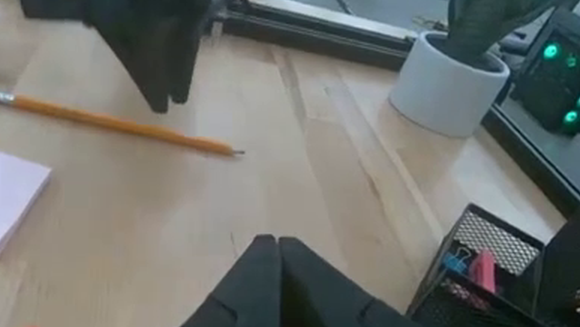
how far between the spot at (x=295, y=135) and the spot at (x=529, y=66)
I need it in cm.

about 340.3 cm

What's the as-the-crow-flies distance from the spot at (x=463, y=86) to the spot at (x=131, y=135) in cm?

about 32.7 cm

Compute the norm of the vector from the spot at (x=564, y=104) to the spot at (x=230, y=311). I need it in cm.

about 349.1 cm

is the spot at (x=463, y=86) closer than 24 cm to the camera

no

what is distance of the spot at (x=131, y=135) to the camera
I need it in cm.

about 34.9 cm

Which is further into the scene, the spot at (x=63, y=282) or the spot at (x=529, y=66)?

the spot at (x=529, y=66)

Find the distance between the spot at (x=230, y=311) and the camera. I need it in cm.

about 7.0 cm

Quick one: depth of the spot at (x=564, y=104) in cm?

about 313.6 cm

